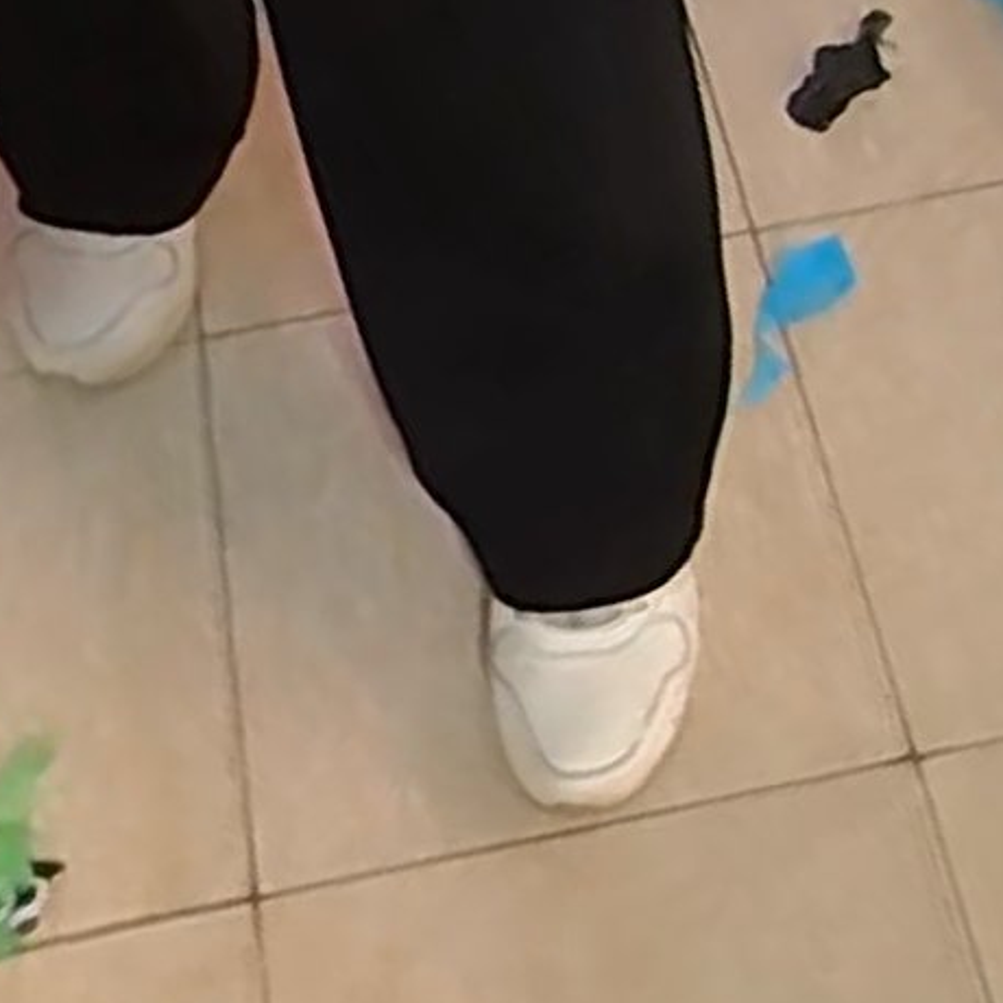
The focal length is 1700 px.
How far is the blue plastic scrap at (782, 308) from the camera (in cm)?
89.9
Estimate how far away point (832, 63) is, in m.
0.960
